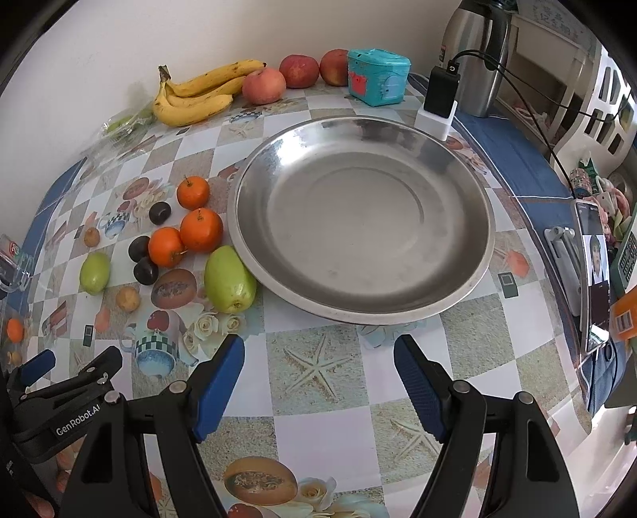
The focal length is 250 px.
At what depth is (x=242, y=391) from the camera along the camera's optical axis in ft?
0.51

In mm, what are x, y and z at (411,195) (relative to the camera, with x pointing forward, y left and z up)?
(223, -94, 79)

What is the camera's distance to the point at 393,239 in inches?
7.91

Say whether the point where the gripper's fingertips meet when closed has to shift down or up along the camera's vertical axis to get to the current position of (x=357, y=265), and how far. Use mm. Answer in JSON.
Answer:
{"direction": "up", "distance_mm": 44}

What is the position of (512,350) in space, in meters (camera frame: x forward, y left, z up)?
(0.151, -0.166, -0.064)

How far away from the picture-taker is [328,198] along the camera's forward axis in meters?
0.23

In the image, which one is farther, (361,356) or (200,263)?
(200,263)

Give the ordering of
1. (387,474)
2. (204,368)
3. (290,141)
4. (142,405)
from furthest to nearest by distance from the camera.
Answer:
1. (290,141)
2. (387,474)
3. (204,368)
4. (142,405)

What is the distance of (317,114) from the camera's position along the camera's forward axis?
0.30 m

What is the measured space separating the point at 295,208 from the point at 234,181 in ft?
0.20

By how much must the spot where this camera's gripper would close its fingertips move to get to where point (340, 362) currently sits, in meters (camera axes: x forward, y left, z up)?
(0.034, -0.015, -0.025)

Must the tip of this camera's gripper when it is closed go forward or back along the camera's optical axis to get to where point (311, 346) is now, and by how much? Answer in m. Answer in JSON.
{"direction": "forward", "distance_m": 0.040}

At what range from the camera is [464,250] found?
180 millimetres

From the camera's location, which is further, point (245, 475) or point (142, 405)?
point (245, 475)

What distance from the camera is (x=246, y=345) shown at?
0.562 feet

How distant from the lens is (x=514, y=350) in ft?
0.49

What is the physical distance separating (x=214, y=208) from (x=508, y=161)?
0.41 m

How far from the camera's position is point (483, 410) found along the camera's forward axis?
5.5cm

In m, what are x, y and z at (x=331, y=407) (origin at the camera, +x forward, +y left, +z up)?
(0.149, -0.009, -0.091)

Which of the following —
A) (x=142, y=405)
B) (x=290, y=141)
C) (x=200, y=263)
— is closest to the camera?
(x=142, y=405)

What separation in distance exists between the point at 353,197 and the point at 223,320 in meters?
0.16

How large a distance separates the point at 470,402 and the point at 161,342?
0.705 ft

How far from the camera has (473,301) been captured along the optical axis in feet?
0.57

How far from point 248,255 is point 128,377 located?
0.536ft

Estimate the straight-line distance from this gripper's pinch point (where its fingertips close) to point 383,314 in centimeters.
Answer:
4.3

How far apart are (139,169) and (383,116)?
1.259ft

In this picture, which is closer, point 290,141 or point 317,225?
point 317,225
